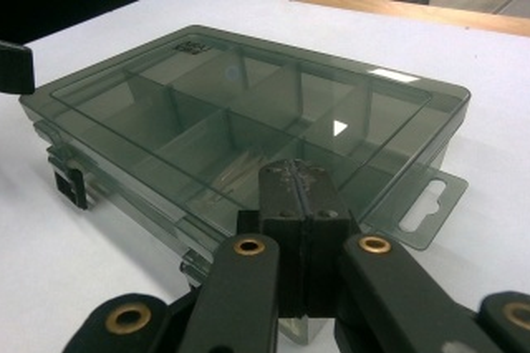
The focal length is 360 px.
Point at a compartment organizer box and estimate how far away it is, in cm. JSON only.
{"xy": [163, 125], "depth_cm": 21.6}
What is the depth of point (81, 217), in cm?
20.0
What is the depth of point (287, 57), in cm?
22.0
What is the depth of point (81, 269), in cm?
17.5
